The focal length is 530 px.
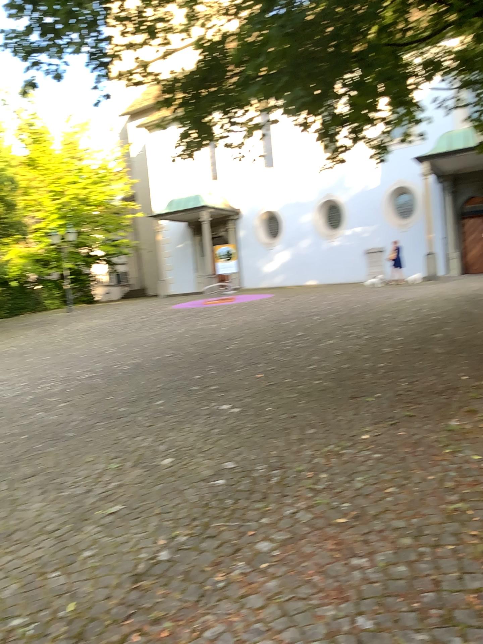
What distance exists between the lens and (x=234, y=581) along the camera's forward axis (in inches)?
90.1

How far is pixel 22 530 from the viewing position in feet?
10.2

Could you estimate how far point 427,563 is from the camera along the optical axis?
2211 mm

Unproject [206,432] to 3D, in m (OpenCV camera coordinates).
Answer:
(-0.29, 0.99, 4.48)

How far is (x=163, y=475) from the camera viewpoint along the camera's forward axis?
11.9 ft

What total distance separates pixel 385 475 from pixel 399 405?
5.13 feet

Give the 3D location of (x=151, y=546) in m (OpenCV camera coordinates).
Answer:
(-0.45, 1.16, 2.68)

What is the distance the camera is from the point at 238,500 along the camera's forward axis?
3070mm

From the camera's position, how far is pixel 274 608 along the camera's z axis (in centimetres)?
208

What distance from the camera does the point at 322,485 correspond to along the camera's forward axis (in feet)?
10.2

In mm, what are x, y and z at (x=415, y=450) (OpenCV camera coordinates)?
(1135, 880, 3473)

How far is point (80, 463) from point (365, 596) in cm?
267

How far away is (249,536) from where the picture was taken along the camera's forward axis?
2652 millimetres

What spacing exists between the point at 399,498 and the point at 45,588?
1797 mm

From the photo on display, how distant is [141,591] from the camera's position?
2.30 metres

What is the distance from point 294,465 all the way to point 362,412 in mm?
1245
